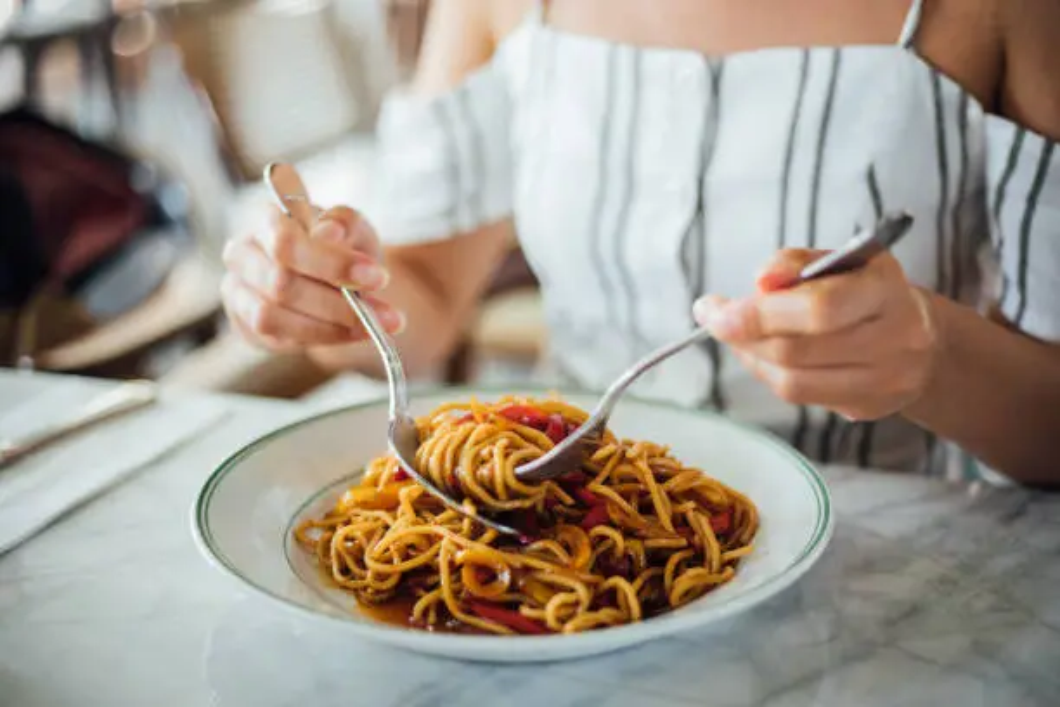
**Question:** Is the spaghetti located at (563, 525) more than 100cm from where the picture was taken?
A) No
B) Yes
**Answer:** A) No

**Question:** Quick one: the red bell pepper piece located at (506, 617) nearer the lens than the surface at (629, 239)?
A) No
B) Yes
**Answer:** B) Yes

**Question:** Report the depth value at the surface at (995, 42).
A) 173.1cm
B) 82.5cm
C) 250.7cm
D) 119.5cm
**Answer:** B) 82.5cm

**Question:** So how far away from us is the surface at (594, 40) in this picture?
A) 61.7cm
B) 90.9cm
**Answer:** B) 90.9cm

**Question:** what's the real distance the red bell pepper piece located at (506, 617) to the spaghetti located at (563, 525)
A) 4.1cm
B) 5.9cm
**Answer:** B) 5.9cm

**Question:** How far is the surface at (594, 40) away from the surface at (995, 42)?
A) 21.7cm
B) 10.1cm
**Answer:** A) 21.7cm

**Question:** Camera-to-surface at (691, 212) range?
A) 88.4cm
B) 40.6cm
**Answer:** A) 88.4cm

